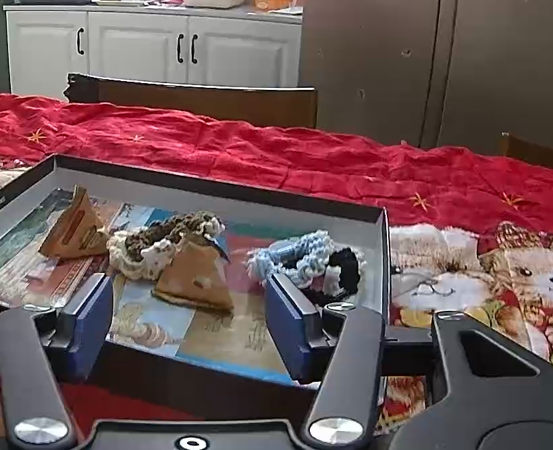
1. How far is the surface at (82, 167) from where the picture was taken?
around 45.6 centimeters
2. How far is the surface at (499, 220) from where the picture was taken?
around 49.4 centimeters
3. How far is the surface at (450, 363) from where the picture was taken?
around 7.7 centimeters
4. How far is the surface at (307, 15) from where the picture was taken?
around 135.7 centimeters
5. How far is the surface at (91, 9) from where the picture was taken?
around 179.5 centimeters
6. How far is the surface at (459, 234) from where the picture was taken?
around 45.8 centimeters
